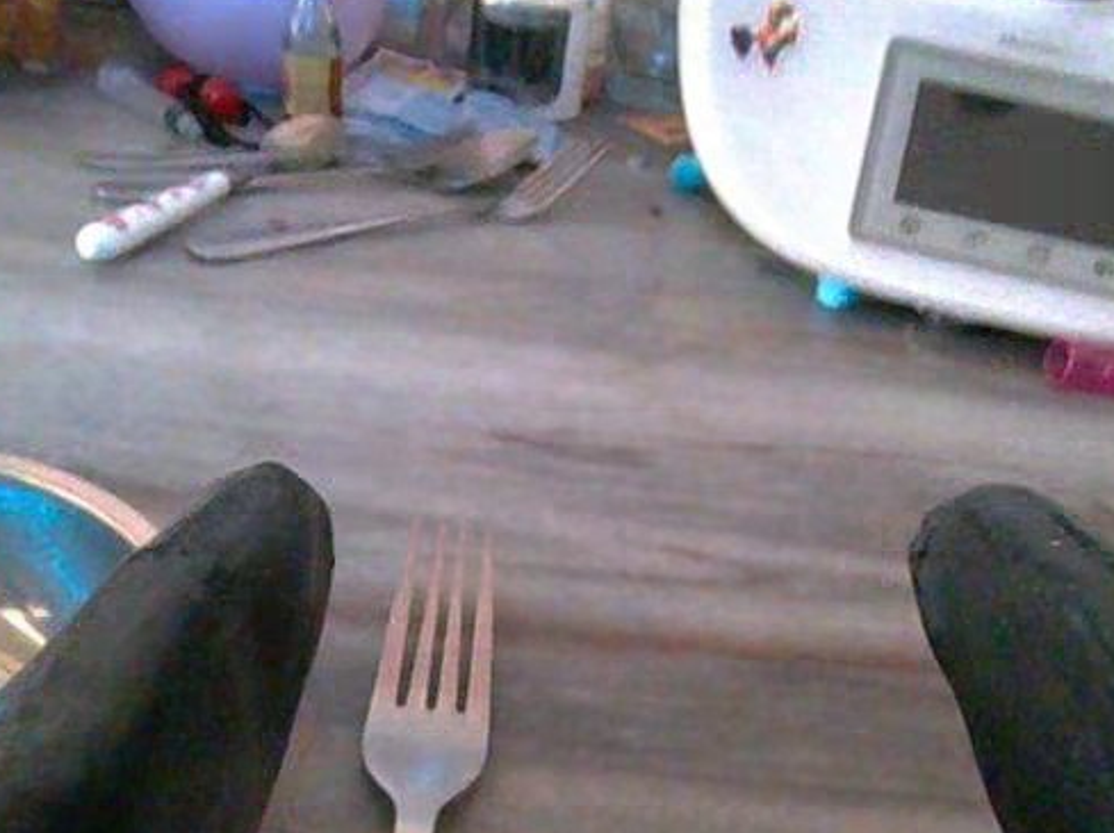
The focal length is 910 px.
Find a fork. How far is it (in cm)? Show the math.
Pixel: (422, 752)
Opposite edges: (364, 765), (469, 788)
Apparent size = √((469 − 364)² + (788 − 765)²) = 107 px
Physical size ≈ 1.9 cm
Distance from the camera = focal length × physical size / apparent size = 910 × 1.9 / 107 = 16.2 cm
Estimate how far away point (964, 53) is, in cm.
34.8
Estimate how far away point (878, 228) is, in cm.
34.0
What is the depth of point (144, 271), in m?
0.31
